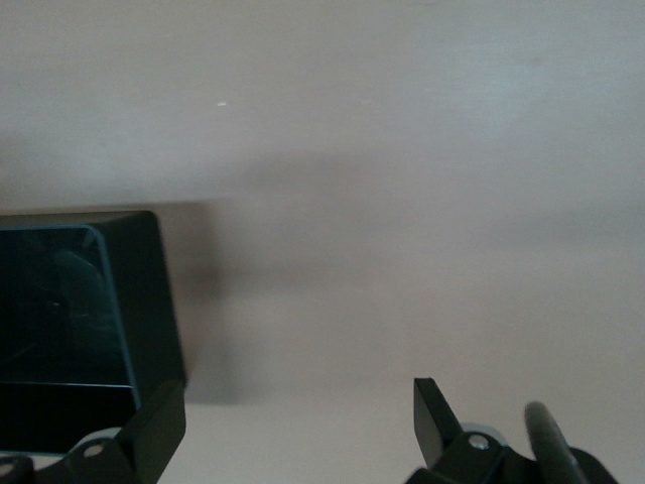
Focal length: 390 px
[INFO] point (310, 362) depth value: 44 cm
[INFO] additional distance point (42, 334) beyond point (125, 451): 33 cm
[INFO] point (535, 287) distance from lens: 38 cm
